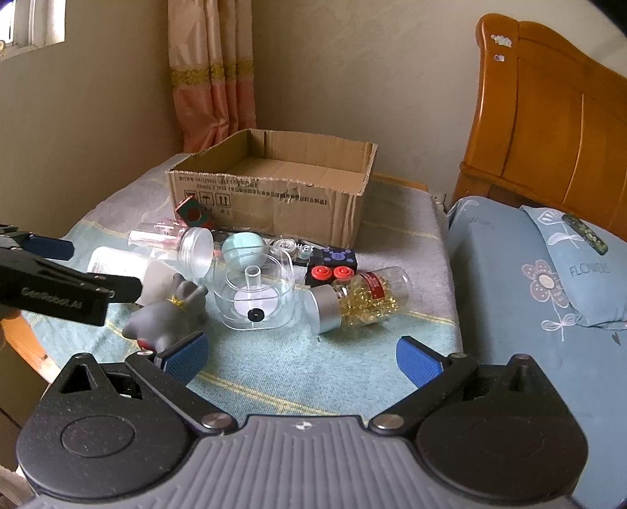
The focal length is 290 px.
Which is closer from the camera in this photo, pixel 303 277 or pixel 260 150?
pixel 303 277

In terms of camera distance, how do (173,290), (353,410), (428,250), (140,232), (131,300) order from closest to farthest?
(131,300) → (353,410) → (173,290) → (140,232) → (428,250)

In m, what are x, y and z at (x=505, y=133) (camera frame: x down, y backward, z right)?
(-0.379, -0.608, 0.569)

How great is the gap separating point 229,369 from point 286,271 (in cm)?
13.0

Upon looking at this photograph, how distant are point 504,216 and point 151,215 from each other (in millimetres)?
830

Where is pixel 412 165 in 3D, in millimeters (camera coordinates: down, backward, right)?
(-369, -949, 389)

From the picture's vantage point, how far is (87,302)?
0.380 ft

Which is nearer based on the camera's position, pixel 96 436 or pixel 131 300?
pixel 96 436

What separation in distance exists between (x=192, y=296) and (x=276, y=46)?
1000 mm

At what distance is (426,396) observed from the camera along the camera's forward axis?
6.5cm

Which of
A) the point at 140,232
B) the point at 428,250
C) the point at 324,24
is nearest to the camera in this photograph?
the point at 140,232

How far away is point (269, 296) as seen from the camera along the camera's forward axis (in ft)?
0.949

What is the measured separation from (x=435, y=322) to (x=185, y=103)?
0.836m

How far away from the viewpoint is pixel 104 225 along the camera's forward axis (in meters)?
0.374

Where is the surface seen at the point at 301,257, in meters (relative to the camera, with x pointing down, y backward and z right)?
(-0.013, -0.329, -0.002)

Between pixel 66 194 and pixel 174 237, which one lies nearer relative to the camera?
pixel 174 237

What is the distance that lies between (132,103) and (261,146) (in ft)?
1.417

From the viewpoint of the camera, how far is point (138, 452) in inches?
1.61

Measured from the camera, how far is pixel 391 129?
893mm

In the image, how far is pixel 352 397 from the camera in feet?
0.691

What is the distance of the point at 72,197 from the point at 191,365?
0.683m

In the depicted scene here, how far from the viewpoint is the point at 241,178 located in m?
0.318

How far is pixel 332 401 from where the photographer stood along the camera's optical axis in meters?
0.207
